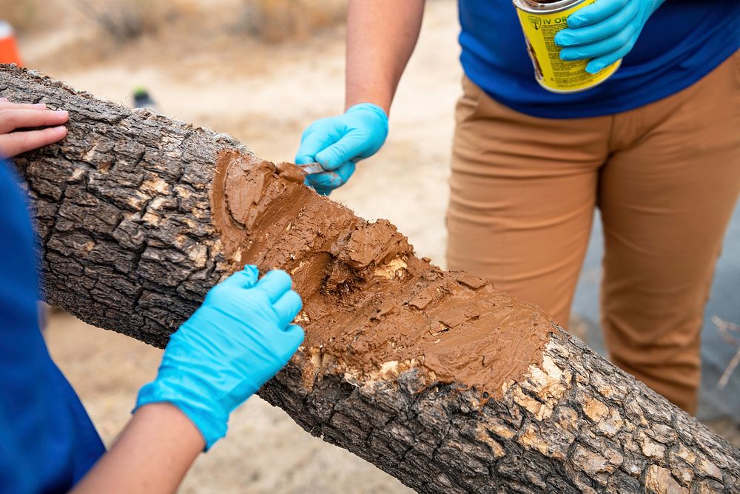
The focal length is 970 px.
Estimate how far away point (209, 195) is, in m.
1.058
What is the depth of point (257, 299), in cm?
97.7
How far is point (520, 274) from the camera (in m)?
1.350
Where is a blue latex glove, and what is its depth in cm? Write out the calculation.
Position in the image: (228, 349)
Endpoints: (179, 408), (288, 276)
Size in the image = √((288 - 179)² + (408 - 276)²) = 171 px
Real size ≈ 17.0 cm
Distance = focal length × real size / size in the image = 970 × 17.0 / 171 = 96.4 cm
